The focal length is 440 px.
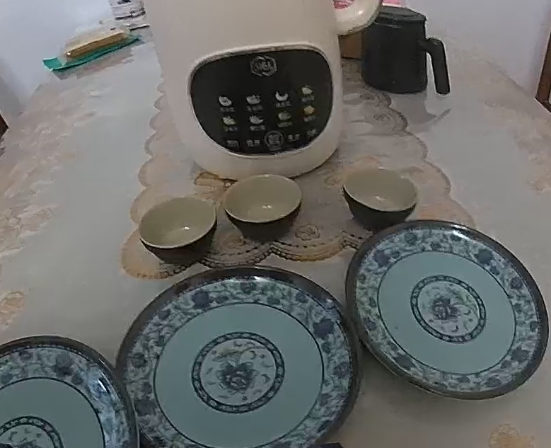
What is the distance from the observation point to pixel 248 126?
347mm

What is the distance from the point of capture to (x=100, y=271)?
0.333 m

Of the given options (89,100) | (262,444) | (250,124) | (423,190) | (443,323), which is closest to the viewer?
(262,444)

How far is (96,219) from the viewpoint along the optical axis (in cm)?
38.6

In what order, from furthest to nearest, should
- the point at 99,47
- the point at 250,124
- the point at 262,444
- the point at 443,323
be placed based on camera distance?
the point at 99,47
the point at 250,124
the point at 443,323
the point at 262,444

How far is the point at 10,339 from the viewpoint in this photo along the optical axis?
0.932 feet

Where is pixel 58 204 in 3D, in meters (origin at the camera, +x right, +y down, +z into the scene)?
(-0.223, -0.028, 0.417)

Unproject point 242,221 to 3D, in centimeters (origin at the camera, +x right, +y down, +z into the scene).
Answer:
(-2.4, -0.2, 31.6)

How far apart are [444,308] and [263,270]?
0.130 m

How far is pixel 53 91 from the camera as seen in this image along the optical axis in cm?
71.0

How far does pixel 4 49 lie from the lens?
3.614ft

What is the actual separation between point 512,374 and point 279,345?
154 millimetres

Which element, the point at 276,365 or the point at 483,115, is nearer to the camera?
the point at 276,365

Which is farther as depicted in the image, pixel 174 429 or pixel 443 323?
pixel 443 323

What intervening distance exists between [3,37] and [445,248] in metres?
1.345

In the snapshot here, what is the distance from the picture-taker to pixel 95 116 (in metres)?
0.577

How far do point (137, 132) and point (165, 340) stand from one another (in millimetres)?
325

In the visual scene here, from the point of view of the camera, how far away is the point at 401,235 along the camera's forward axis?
32.7cm

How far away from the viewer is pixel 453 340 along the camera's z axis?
0.865 ft

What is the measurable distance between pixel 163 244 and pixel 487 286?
0.250 meters

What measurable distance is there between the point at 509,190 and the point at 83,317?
1.336 feet

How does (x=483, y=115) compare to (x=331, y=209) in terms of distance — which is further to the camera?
(x=483, y=115)

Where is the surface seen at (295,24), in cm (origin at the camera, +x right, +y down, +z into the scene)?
(2.3, -15.2, 30.9)
